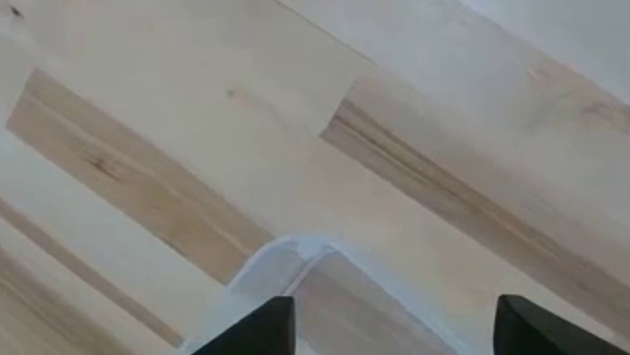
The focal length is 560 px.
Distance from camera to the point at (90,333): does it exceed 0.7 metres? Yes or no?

no

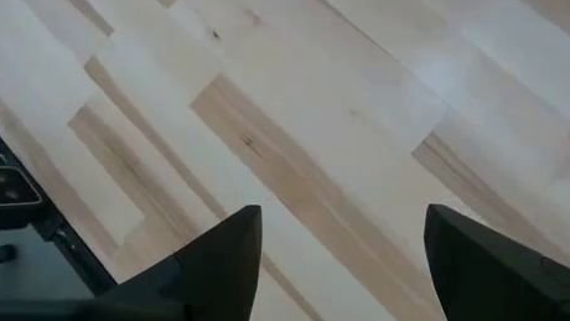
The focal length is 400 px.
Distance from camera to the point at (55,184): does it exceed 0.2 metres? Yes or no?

yes

